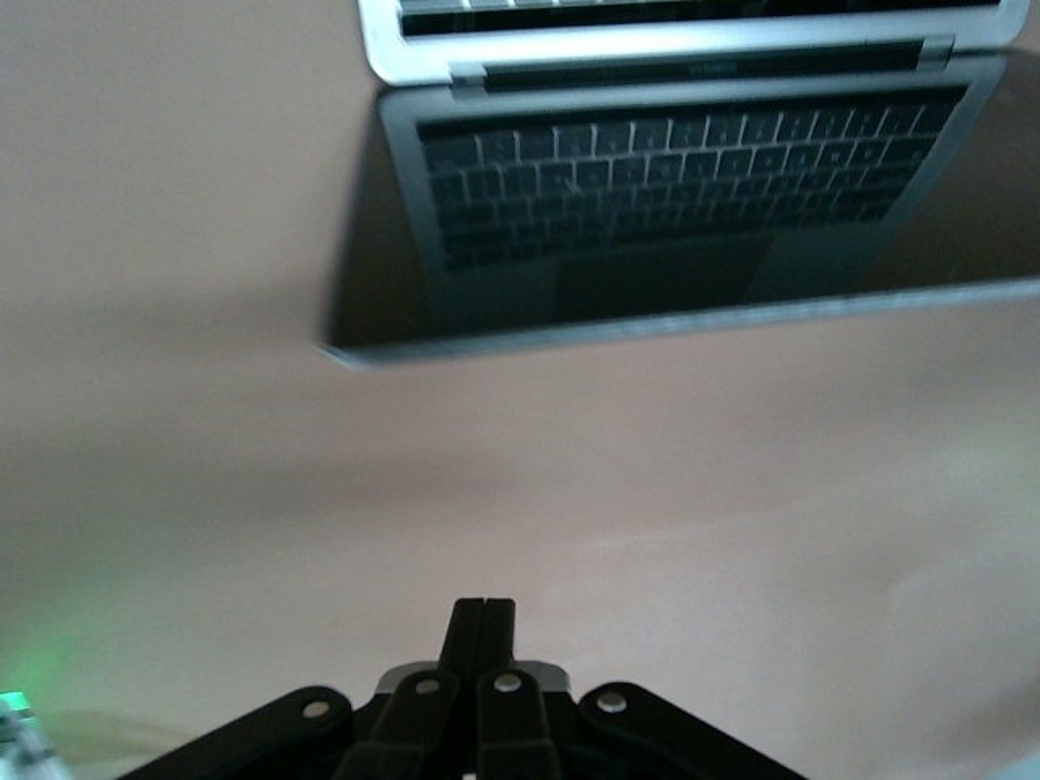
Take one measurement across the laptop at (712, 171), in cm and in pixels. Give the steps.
Real span ≈ 18.4 cm
Edge pixels: (363, 182), (947, 164)
Span in the image = √((947 − 363)² + (182 − 164)²) = 584 px
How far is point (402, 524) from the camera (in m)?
0.379
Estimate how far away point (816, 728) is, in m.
0.525
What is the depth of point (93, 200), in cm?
28.2
